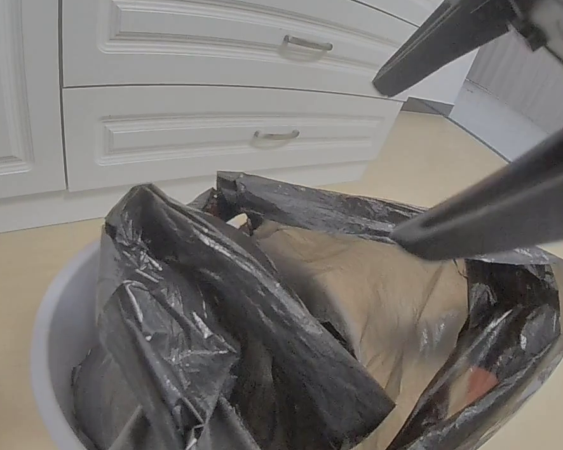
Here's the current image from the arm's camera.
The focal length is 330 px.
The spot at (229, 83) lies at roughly 20.0 in from the camera.
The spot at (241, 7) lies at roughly 16.9 in from the camera.
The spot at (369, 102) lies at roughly 29.8 in from the camera.
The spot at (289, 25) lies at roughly 19.6 in from the camera.
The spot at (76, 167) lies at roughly 17.3 in from the camera.
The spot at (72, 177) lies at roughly 17.5 in from the camera.
